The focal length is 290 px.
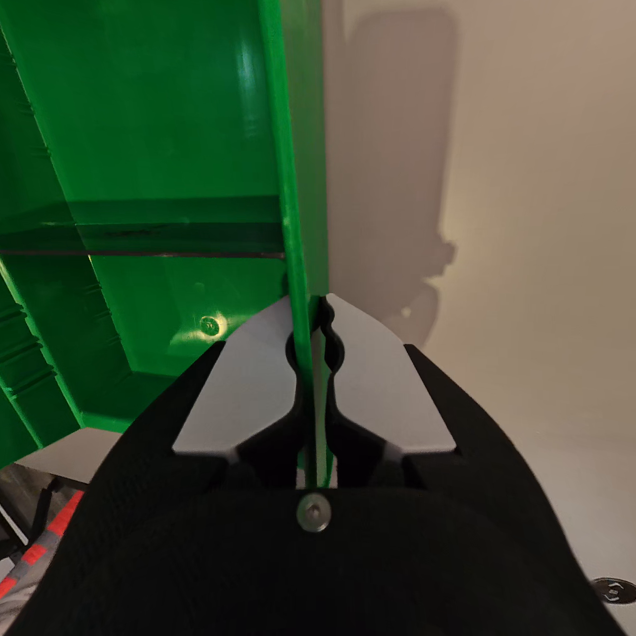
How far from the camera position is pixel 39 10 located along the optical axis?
14.5 cm

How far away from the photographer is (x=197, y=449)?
0.213ft

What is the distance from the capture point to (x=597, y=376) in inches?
6.55

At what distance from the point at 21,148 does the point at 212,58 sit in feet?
0.431

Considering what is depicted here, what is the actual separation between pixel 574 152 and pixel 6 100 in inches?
11.63

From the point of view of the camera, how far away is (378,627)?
0.130 ft

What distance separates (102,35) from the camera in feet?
0.469

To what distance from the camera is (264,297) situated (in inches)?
7.44

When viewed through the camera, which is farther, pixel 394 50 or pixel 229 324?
pixel 229 324

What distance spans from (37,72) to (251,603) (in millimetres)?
259

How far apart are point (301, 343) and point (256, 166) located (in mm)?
110

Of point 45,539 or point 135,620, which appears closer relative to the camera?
point 135,620

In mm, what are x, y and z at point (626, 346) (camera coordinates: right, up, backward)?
(166, -15, -155)

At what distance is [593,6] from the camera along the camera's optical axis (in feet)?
0.348

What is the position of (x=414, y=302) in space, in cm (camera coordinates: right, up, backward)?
(5.9, 1.0, -17.4)

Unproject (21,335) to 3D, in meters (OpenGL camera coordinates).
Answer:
(-0.189, -0.011, -0.185)

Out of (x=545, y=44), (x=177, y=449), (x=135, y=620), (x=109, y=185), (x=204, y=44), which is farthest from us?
(x=109, y=185)

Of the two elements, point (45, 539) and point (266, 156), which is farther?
point (45, 539)

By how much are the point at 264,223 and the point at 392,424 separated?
12.7cm

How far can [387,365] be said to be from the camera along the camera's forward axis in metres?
0.088

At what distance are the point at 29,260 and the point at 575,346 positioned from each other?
332mm

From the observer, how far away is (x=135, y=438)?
67mm

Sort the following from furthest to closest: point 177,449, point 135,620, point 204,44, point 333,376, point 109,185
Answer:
point 109,185
point 204,44
point 333,376
point 177,449
point 135,620
